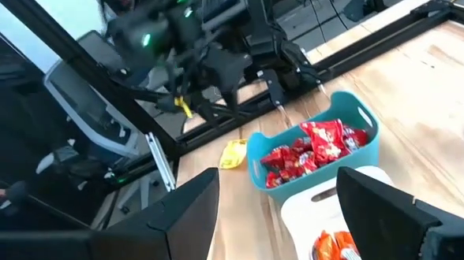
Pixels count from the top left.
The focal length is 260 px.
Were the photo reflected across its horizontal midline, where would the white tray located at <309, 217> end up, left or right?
Right
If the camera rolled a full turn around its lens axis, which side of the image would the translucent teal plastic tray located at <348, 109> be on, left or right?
Right
